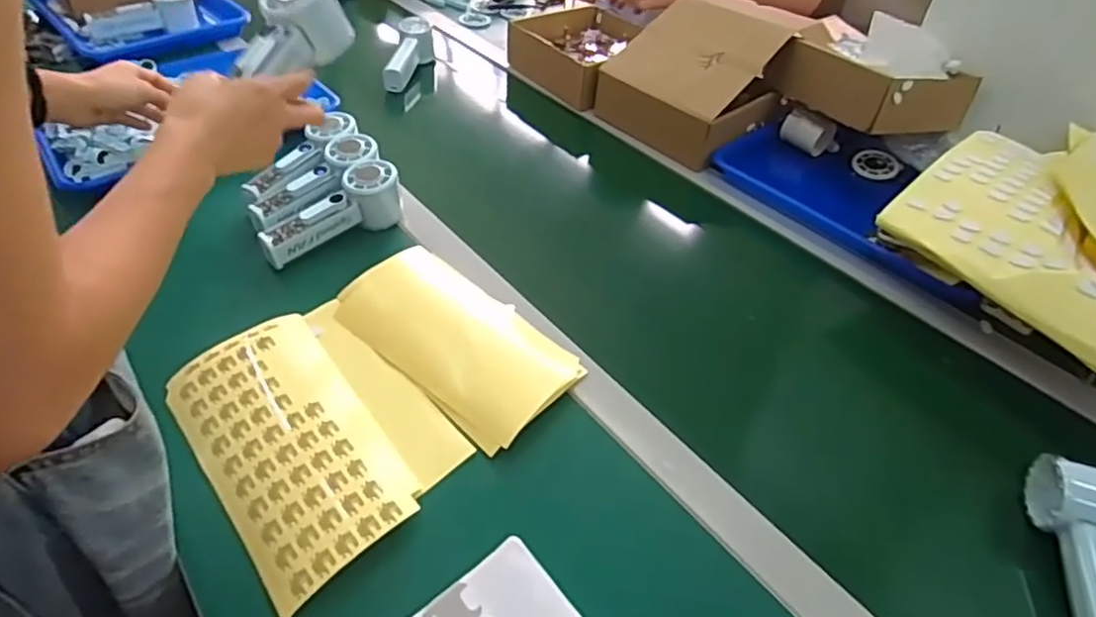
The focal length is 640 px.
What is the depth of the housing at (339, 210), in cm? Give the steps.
Edges: (258, 239), (400, 184)
Real span ≈ 16.2 cm
Apparent span = √((400 − 258)² + (239 − 184)²) = 152 px
Distance from the camera = focal length × real span / apparent span = 640 × 16.2 / 152 = 68.2 cm
